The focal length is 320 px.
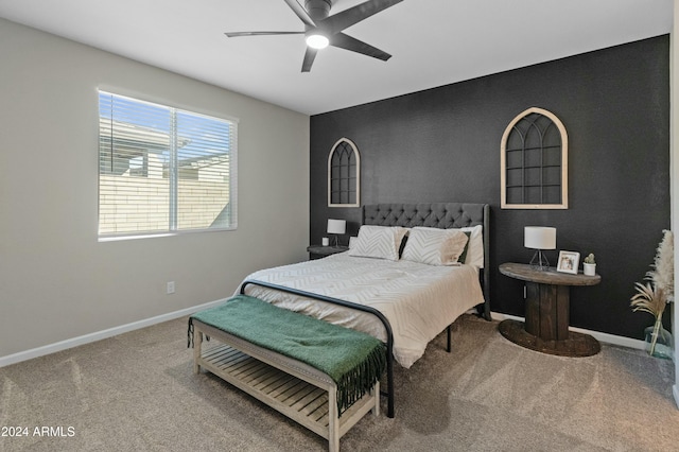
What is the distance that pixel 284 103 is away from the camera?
15.1ft

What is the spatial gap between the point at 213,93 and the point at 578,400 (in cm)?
451

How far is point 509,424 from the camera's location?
1.85m

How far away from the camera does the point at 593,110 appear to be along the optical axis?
3047mm

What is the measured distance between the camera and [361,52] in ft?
8.18

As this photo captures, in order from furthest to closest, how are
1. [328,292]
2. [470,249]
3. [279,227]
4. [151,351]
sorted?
1. [279,227]
2. [470,249]
3. [151,351]
4. [328,292]

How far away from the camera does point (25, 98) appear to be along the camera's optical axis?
2.61 meters

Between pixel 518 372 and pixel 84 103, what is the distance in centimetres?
430

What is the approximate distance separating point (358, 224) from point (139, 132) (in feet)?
9.58

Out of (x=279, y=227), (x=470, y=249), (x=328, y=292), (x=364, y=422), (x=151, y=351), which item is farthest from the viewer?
(x=279, y=227)

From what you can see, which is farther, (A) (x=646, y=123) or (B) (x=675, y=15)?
(A) (x=646, y=123)

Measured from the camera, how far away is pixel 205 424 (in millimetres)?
1861

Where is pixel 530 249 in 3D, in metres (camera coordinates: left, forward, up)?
(-2.02, 3.40, -0.25)

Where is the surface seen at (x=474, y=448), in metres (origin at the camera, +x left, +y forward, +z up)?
(-0.70, 1.68, -1.16)

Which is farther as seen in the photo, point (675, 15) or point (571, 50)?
point (571, 50)

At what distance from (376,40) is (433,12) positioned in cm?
58

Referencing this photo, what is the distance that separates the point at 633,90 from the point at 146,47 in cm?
441

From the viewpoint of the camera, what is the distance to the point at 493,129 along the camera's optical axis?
358 cm

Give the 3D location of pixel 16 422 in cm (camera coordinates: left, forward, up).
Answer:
(187, 187, -114)

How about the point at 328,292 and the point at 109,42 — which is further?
the point at 109,42

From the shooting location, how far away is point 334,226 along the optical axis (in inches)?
183

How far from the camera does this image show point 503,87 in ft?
11.5

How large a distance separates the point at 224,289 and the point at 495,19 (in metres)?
3.96
